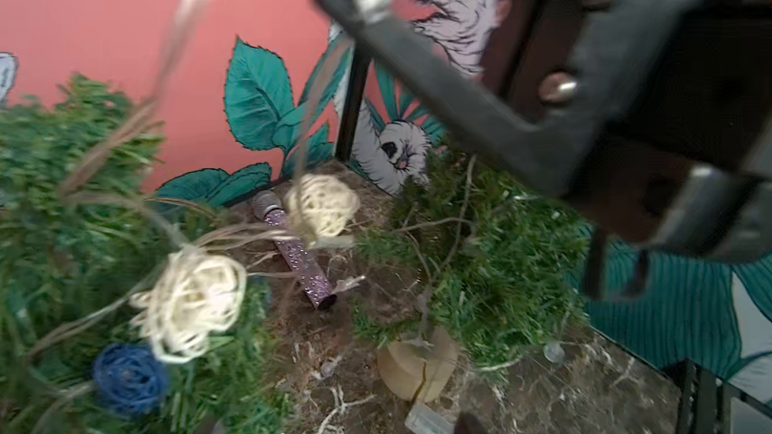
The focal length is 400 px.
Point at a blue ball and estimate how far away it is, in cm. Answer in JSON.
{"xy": [129, 374], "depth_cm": 15.3}
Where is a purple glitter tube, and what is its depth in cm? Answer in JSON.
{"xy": [313, 290], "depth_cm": 57.9}
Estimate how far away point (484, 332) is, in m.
0.34
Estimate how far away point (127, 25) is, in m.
0.50
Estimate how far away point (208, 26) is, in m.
0.58
